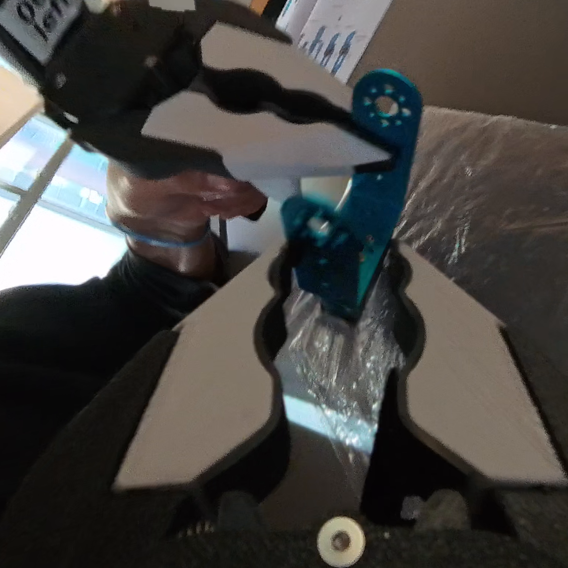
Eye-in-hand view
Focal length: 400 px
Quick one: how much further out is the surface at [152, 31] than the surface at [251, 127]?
29 mm.
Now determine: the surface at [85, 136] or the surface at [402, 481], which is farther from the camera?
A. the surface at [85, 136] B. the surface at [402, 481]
A
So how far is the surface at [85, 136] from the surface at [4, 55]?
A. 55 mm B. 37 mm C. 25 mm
A
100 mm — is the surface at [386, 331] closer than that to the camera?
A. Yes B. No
B
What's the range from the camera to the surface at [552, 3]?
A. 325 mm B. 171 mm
B
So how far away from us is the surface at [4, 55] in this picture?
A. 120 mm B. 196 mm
B
